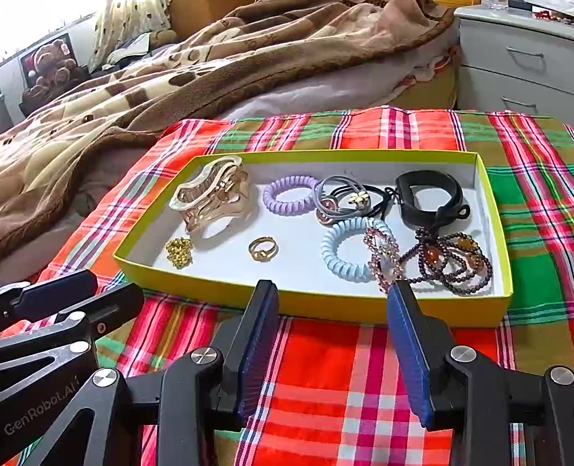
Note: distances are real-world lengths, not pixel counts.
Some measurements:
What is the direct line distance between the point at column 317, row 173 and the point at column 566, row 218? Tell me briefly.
roughly 0.227 m
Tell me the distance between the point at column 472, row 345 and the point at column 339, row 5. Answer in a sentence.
I'd say 1.207 m.
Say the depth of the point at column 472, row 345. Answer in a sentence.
The point at column 472, row 345 sits about 0.168 m away.
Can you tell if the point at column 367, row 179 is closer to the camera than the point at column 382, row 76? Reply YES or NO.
YES.
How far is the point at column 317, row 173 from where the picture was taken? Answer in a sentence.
I'd say 0.310 m.
